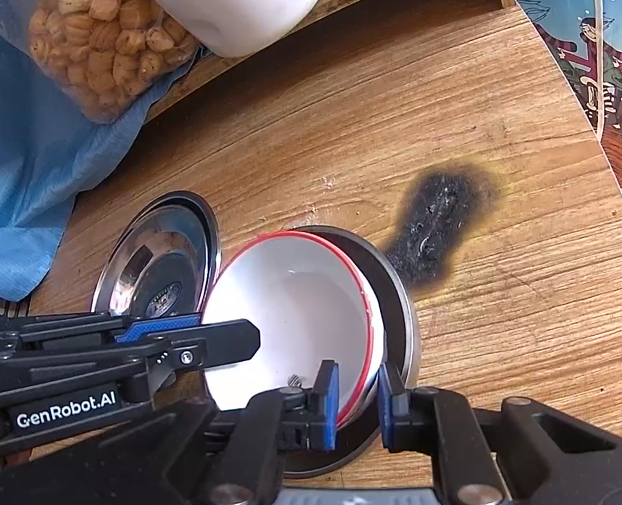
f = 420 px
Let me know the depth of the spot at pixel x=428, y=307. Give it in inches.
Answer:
About 8.6 inches.
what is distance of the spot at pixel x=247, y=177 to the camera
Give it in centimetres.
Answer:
About 34.7 centimetres.
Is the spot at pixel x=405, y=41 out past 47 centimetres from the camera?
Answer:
No.
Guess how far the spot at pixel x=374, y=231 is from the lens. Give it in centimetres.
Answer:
About 25.7 centimetres.
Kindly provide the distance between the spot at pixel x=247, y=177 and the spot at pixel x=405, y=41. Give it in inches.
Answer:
About 6.8 inches.
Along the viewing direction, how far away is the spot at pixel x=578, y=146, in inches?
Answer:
About 7.9 inches.
